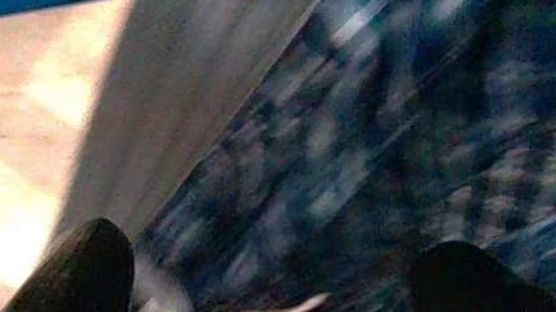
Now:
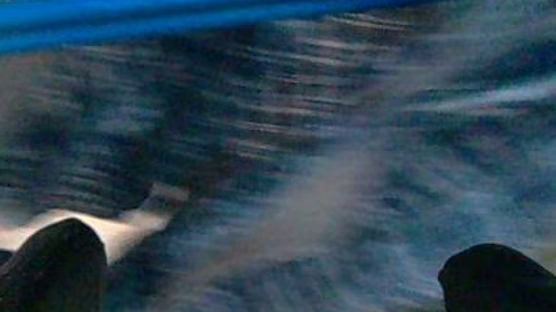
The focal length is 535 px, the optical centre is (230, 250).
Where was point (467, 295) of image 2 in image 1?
on the gripper
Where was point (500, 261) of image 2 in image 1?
on the gripper
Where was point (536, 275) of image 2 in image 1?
on the gripper
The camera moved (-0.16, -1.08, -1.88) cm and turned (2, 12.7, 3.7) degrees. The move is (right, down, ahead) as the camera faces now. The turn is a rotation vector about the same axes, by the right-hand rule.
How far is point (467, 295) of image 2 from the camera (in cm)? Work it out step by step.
In image 1: it moves with the camera, so can't triangulate
Estimated depth: about 9.5 cm
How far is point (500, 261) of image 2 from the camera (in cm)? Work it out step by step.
In image 1: it moves with the camera, so can't triangulate
Estimated depth: about 9.1 cm
